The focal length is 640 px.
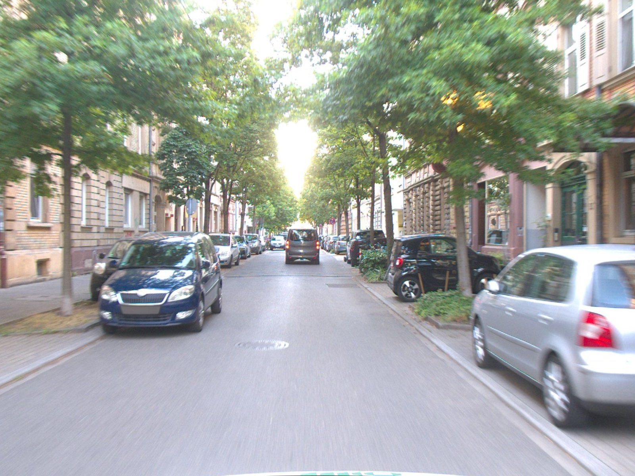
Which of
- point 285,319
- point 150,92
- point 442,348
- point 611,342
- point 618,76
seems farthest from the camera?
point 618,76

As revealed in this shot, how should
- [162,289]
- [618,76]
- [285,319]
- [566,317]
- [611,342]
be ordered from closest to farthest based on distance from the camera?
1. [611,342]
2. [566,317]
3. [162,289]
4. [285,319]
5. [618,76]

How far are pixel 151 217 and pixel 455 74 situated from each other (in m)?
27.0

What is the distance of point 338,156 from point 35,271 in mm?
22170

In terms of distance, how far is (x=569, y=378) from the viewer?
521cm

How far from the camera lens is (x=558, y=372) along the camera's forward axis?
17.8 ft

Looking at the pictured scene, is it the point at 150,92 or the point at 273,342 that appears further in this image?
the point at 150,92

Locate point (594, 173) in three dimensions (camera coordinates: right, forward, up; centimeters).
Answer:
(642, 1486, 143)

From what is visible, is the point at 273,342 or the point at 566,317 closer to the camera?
the point at 566,317

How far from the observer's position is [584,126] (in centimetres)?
1157

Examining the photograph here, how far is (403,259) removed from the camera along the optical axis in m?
15.1

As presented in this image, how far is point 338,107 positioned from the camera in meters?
12.9

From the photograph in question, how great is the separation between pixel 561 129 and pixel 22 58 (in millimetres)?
8050

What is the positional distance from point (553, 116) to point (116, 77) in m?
7.99

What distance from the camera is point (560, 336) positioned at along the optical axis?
5406mm

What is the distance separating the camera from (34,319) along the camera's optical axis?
11.8 metres

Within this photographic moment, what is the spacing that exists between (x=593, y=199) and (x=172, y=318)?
1017 centimetres

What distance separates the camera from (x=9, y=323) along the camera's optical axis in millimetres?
11083

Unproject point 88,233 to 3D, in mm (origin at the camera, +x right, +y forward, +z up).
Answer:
(-8519, 23833, 142)

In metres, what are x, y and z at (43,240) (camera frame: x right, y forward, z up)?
(-8.48, 19.85, -0.07)

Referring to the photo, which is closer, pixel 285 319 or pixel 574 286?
pixel 574 286

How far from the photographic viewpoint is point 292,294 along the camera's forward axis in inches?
691

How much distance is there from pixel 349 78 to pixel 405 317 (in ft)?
16.7
